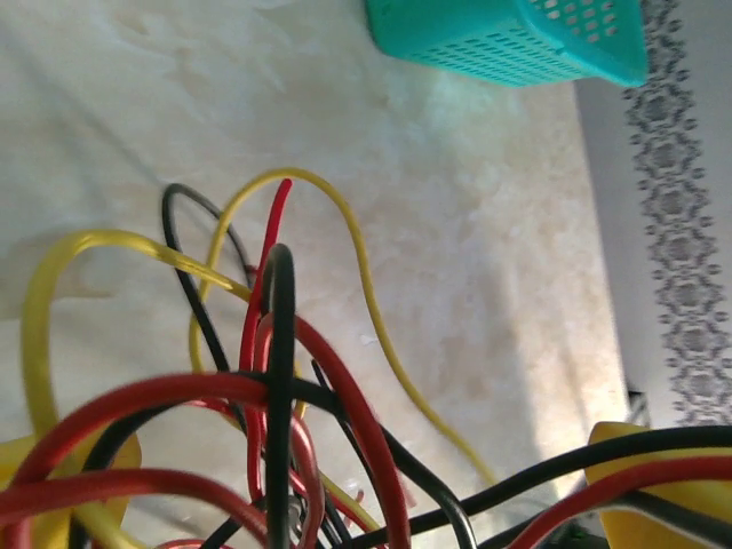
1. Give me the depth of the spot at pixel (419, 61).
311 millimetres
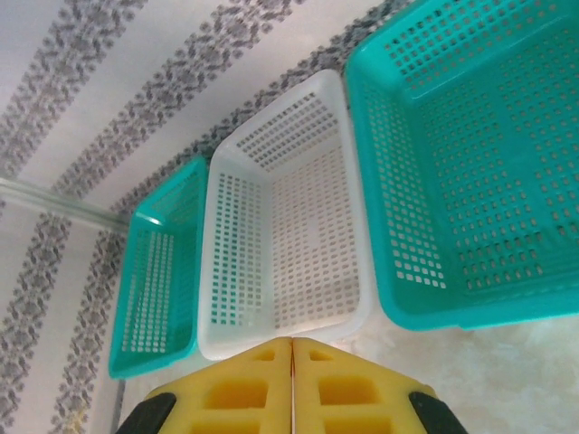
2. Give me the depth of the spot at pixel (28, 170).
745 millimetres
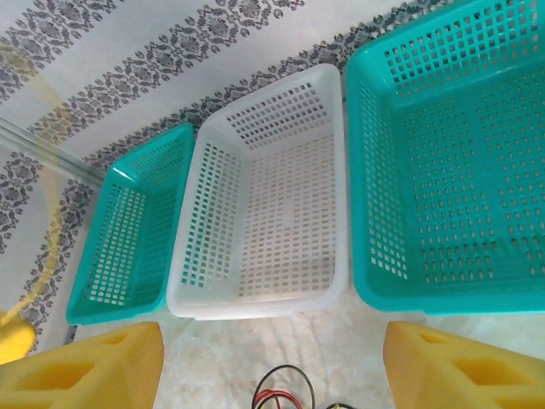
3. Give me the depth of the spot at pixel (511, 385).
64 millimetres
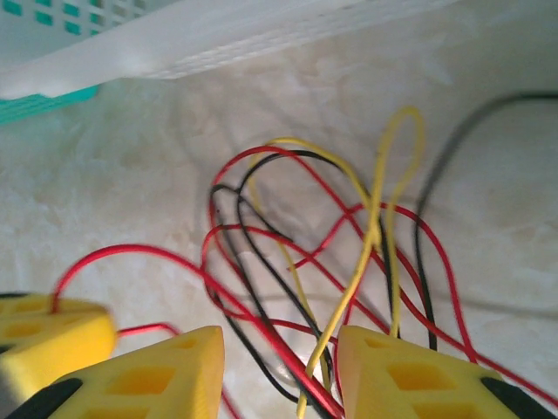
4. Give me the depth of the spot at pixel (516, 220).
154 millimetres
